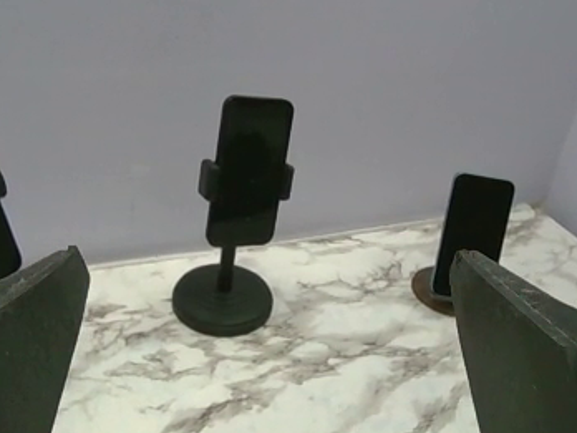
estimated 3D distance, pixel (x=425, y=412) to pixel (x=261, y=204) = 26 cm.
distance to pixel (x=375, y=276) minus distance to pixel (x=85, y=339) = 16 cm.
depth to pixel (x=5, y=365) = 11 cm.
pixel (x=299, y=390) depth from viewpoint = 65 cm.
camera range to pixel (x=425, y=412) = 64 cm.
